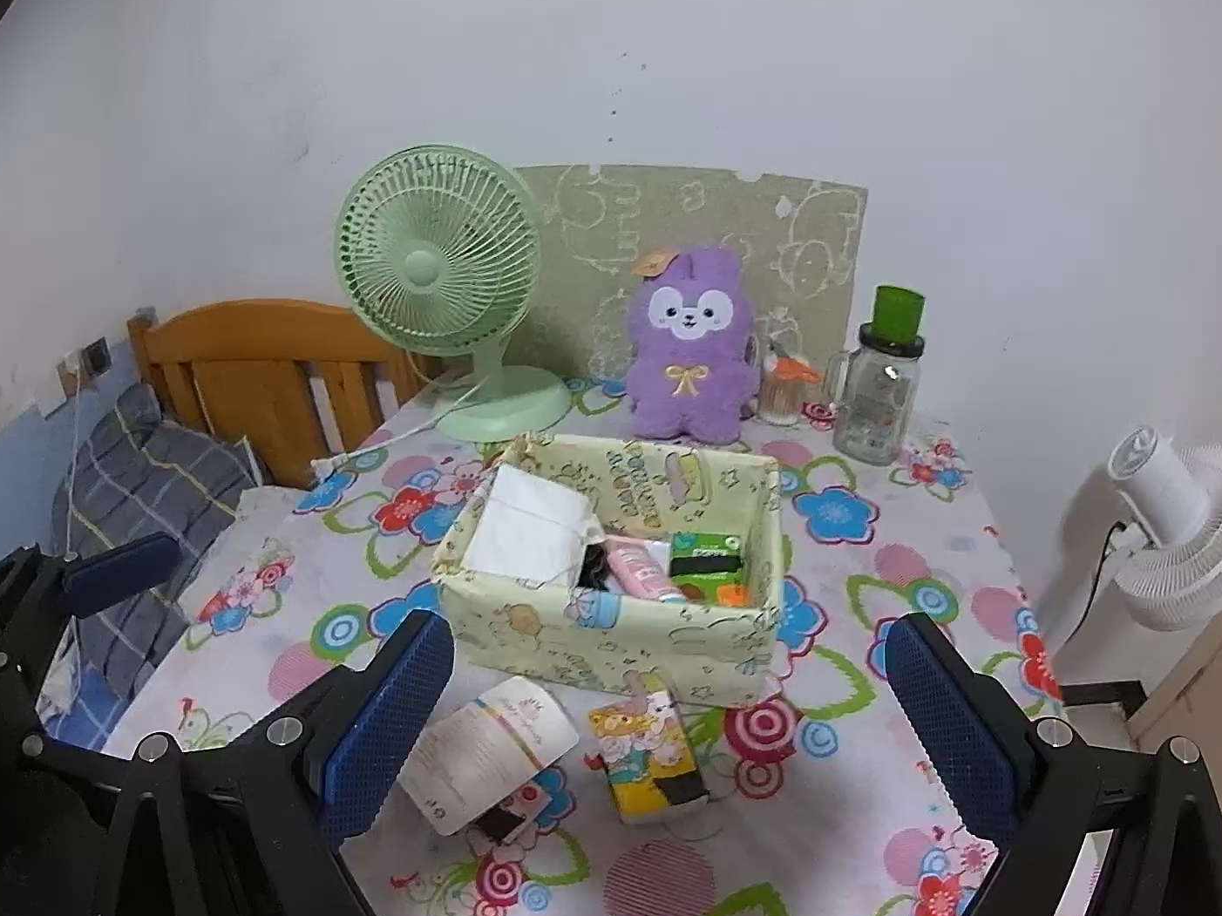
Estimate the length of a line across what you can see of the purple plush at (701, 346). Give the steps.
True size ≈ 12.7 cm
Endpoints: (634, 346), (749, 346)
Apparent size = 749 − 634 = 115 px
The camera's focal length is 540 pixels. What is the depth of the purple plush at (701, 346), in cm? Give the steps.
Depth = focal length × true size ÷ apparent size = 540 × 12.7 ÷ 115 = 59.6 cm
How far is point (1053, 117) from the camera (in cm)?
42.0
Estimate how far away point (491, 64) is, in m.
0.504
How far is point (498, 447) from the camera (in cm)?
57.7
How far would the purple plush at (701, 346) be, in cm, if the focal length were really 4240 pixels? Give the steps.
Depth = focal length × true size ÷ apparent size = 4240 × 12.7 ÷ 115 = 468.2 cm
